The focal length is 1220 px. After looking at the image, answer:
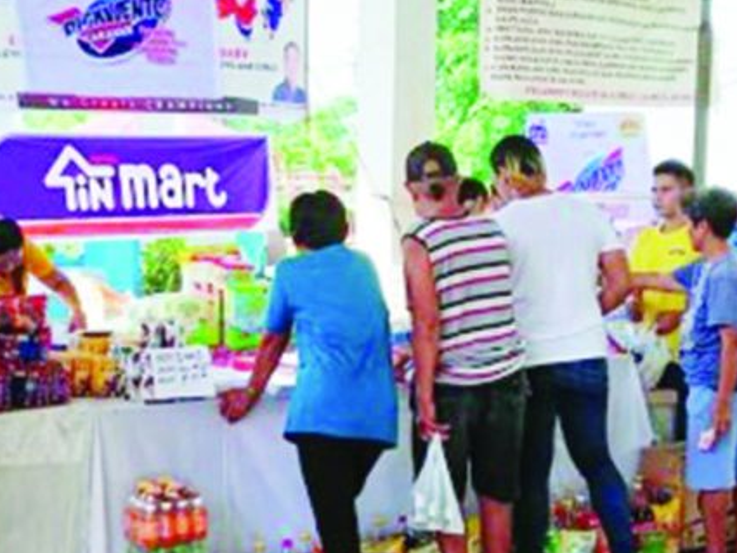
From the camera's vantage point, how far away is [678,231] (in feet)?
15.8

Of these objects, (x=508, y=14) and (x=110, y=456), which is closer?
(x=110, y=456)

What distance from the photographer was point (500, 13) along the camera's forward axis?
5.43m

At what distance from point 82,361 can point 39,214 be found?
90 centimetres

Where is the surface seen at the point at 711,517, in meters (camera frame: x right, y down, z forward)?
(1.16, 0.81, 4.16)

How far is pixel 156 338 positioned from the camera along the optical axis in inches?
137

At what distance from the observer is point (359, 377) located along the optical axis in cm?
324

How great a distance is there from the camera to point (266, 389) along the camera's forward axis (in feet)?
11.5

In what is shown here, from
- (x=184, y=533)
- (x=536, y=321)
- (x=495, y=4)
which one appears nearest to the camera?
(x=184, y=533)

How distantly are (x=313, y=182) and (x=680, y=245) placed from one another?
1.62m

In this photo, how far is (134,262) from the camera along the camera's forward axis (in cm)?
565

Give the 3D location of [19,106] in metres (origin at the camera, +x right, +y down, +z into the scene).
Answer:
(-1.14, -0.55, 3.92)

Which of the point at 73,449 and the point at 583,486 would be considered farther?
the point at 583,486

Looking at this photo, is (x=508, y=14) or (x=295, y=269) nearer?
(x=295, y=269)

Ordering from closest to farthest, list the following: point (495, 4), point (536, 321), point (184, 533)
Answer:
point (184, 533) < point (536, 321) < point (495, 4)

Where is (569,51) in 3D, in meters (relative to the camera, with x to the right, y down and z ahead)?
(0.92, -1.04, 5.65)

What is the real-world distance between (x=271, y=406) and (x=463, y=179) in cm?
117

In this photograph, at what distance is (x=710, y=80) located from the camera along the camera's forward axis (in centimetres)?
626

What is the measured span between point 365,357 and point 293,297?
0.25m

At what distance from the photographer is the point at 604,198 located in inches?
257

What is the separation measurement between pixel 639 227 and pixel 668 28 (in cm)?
98

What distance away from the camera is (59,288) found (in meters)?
4.25

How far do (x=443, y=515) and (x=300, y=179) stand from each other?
8.46ft
